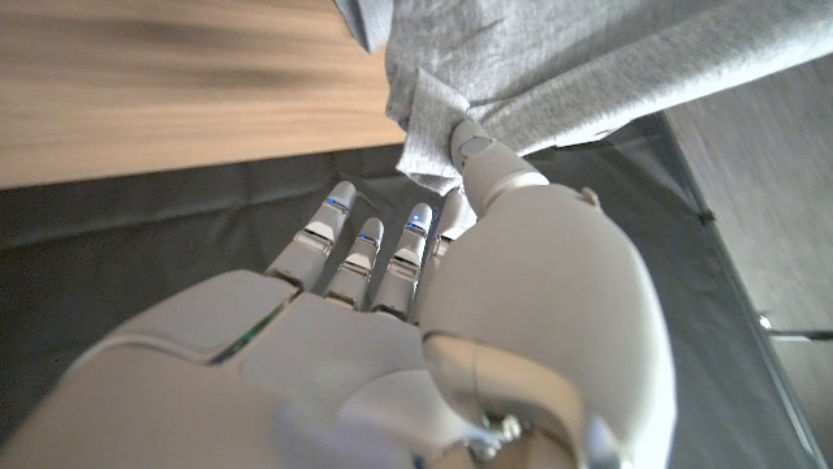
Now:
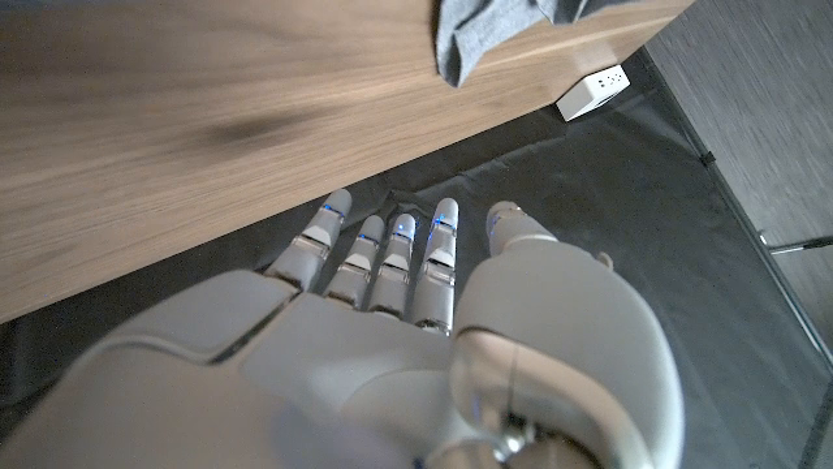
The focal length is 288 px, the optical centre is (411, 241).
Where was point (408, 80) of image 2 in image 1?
[327, 22]
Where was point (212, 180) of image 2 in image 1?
[63, 87]
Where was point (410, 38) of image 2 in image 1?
out of view
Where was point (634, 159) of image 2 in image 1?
[625, 201]
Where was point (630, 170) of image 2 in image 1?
[619, 210]
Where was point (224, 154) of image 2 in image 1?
[64, 49]
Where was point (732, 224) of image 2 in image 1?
[726, 292]
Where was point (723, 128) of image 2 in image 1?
[734, 197]
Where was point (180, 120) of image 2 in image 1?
out of view
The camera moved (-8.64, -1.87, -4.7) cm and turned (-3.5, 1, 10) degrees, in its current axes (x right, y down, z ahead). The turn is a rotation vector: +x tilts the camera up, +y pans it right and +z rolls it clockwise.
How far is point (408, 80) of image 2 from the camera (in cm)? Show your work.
Same point in image 1: (327, 22)
Lens distortion: small, but non-square pixels can throw off triangulation
Estimated depth ~ 24.4 cm
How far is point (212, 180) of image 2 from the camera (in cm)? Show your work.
Same point in image 1: (63, 87)
Lens distortion: small, but non-square pixels can throw off triangulation
Estimated depth ~ 22.4 cm
